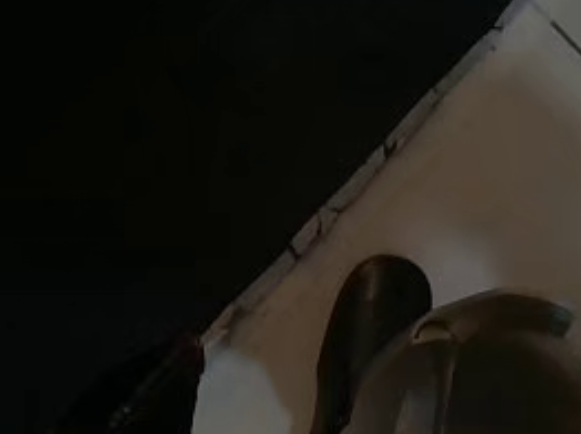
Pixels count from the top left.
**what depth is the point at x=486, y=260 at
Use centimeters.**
61.9 cm

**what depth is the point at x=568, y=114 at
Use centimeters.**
62.0 cm

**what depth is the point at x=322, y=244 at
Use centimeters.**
61.1 cm

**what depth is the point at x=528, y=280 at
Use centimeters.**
62.1 cm

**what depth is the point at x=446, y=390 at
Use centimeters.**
29.2 cm

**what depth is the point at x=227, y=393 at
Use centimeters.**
60.5 cm

